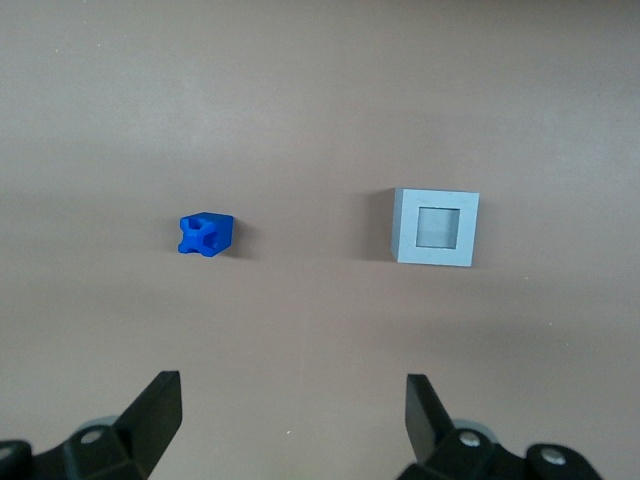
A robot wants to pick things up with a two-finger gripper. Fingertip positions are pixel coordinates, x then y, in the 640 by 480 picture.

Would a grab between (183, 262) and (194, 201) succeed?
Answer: Yes

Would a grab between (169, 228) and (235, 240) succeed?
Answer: Yes

